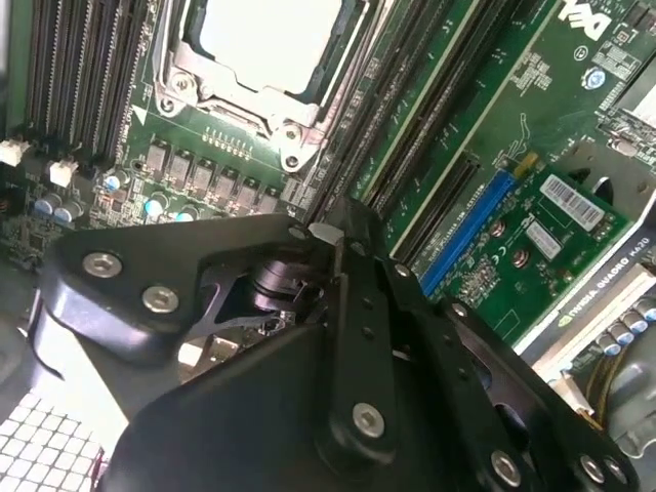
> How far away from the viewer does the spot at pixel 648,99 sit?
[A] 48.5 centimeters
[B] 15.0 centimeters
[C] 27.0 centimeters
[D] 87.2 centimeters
[B]
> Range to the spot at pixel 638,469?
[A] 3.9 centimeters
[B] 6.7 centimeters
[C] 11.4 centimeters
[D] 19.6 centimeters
[D]
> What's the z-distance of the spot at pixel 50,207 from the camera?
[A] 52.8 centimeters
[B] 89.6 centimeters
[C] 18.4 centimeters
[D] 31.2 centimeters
[C]
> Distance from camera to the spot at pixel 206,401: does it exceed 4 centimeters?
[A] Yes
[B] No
[A]
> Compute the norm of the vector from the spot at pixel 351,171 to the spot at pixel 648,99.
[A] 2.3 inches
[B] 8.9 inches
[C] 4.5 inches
[C]
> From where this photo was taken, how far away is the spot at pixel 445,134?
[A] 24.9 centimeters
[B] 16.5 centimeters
[B]
